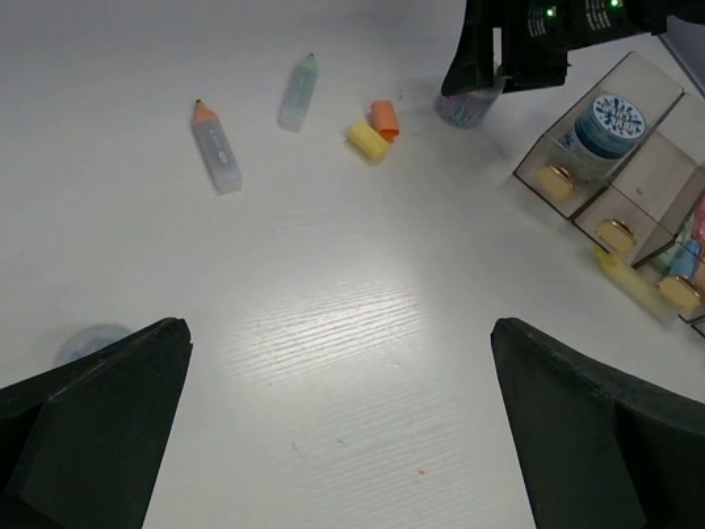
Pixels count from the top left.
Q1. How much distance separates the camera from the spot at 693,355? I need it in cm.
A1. Roughly 49.2 cm.

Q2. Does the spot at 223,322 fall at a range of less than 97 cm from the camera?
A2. Yes.

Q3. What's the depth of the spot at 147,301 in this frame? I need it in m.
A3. Roughly 0.399 m.

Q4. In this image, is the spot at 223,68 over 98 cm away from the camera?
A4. No.

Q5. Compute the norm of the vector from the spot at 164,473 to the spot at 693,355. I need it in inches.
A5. Roughly 19.2 in.

